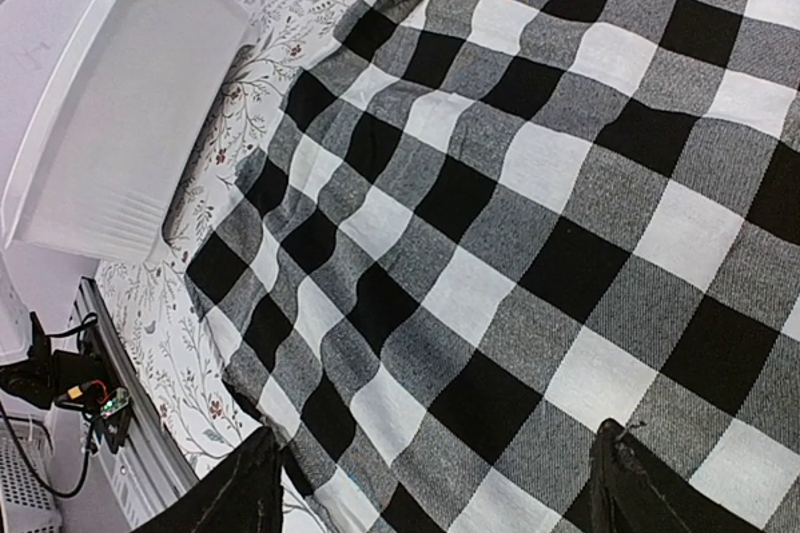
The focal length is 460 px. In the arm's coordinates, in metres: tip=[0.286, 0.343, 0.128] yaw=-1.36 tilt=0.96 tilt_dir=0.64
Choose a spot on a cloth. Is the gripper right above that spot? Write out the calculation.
Cloth: pixel (548, 206)
Where the gripper would land: (564, 418)
Offset right in the image ~ 0.002 m
Offset up in the image ~ 0.100 m
Image right, in the arm's axes = (cos(yaw), sin(yaw)) = (cos(-1.36), sin(-1.36)) = (0.209, -0.978)
Image up, in the arm's axes = (-sin(yaw), cos(yaw)) = (0.978, 0.209)
Move = offset right * image right + offset up * image up = 0.002 * (0.209, -0.978) + 0.100 * (0.978, 0.209) = (0.098, 0.019) m
Target = tip + move = (0.286, 0.343) + (0.098, 0.019) = (0.384, 0.362) m
Distance to move = sqrt(0.098**2 + 0.019**2) = 0.100 m
Lined up (within 0.02 m)? 0.100 >= 0.02, so no
